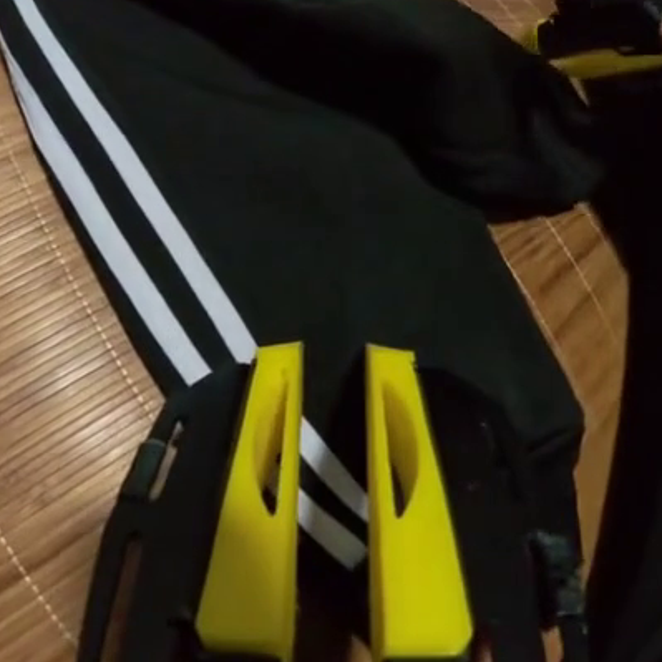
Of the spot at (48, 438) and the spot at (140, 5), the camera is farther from the spot at (140, 5).
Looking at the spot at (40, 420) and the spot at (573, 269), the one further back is the spot at (573, 269).
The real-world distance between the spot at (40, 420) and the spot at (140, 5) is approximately 0.25 m.
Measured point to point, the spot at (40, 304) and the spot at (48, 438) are 0.06 m apart.
